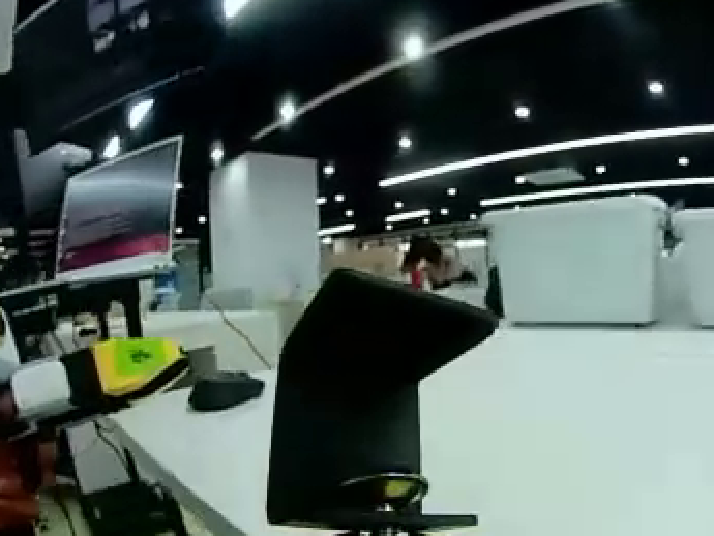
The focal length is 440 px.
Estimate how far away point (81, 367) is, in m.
0.180
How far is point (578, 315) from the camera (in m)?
0.927
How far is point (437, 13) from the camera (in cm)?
263.7
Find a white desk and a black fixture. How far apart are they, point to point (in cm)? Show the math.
White desk: pixel (702, 487), depth ≈ 18.7 cm
Black fixture: pixel (350, 394), depth ≈ 12.7 cm
Gap across the image ≈ 20.0 cm
Depth gap = 18.7 − 12.7 = 6.0 cm
Total distance = √(gap across the image² + depth gap²) = √(20.0² + 6.0²) = 20.9 cm
